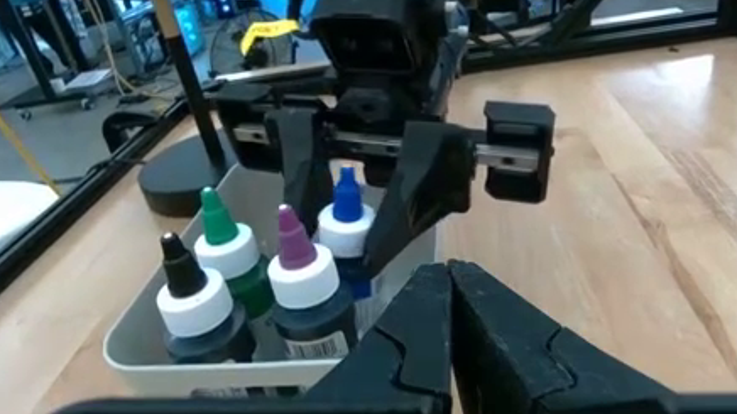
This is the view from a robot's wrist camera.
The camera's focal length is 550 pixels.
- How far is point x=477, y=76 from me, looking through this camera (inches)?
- Estimated at 26.7 inches.
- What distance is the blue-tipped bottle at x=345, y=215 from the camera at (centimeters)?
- About 24.3 centimeters from the camera.
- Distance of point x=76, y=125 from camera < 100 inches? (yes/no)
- no
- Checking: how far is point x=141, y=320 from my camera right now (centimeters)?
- It's about 25.3 centimeters away.
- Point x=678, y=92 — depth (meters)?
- Somewhere near 0.532 meters.
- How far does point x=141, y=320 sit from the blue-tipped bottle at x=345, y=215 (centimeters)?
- roughly 10.4 centimeters
